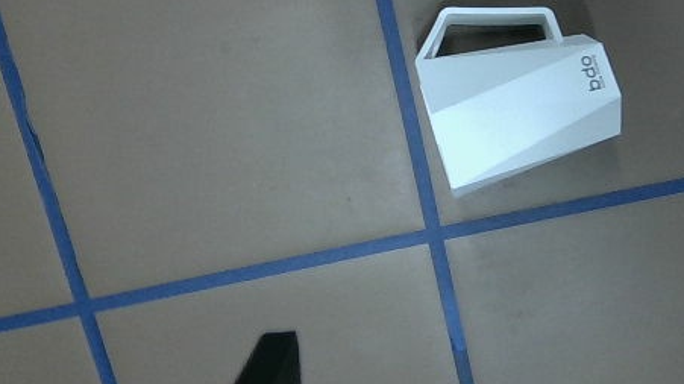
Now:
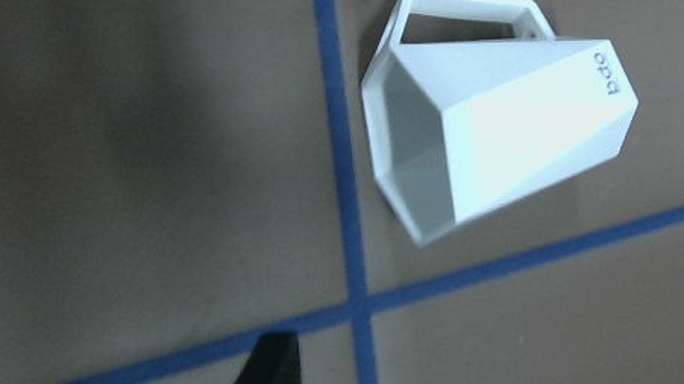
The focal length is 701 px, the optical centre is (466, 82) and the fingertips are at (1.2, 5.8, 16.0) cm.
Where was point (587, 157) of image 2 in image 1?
[573, 140]
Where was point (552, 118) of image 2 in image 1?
[532, 113]
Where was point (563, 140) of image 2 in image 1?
[543, 129]
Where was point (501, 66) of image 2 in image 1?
[494, 73]
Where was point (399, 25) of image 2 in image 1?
[432, 40]
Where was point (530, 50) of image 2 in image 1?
[525, 57]
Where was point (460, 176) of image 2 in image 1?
[450, 158]
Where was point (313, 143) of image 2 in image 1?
[390, 124]
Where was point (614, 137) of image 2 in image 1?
[602, 123]
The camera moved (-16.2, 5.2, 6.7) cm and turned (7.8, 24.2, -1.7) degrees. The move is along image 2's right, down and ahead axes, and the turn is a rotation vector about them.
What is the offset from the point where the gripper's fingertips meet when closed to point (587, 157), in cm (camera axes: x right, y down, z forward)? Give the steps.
In image 1: (573, 140)
Lens distortion: small
Corrected for the turn = (573, 140) rotated by (-7.8, -24.2, 1.7) degrees = (267, 241)
Shift in x = 267 − 587 = -320 px
Pixels from centre = 267 − 466 = -199 px
Depth = (focal length × move right − pixels from centre × move ahead) / shift = (701 × (-16.2) − (-199) × 6.7) / (-320) = (-11356.2 − (-1333.3)) / (-320) = -10022.9 / (-320) = 31.3 cm
Right of the camera = (x − centre x) × depth / focal length = (587 − 466) × 31.3 / 701 = 5.4 cm
Down from the camera = (y − centre y) × depth / focal length = (157 − 82) × 31.3 / 701 = 3.3 cm
Offset = (right, down, depth) − fingertips = (5.4, 3.3, 31.3) − (1.2, 5.8, 16.0) = (4.2, -2.5, 15.3) cm
Between the fingers? no
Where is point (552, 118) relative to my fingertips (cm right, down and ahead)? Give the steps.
In image 1: (532, 113)
Lens distortion: small
Corrected for the turn = (532, 113) rotated by (-7.8, -24.2, 1.7) degrees = (223, 213)
Shift in x = 223 − 552 = -329 px
Pixels from centre = 223 − 466 = -243 px
Depth = (focal length × move right − pixels from centre × move ahead) / shift = (701 × (-16.2) − (-243) × 6.7) / (-329) = (-11356.2 − (-1628.1)) / (-329) = -9728.1 / (-329) = 29.6 cm
Right of the camera = (x − centre x) × depth / focal length = (552 − 466) × 29.6 / 701 = 3.6 cm
Down from the camera = (y − centre y) × depth / focal length = (118 − 82) × 29.6 / 701 = 1.5 cm
Offset = (right, down, depth) − fingertips = (3.6, 1.5, 29.6) − (1.2, 5.8, 16.0) = (2.4, -4.3, 13.6) cm
Between the fingers? no
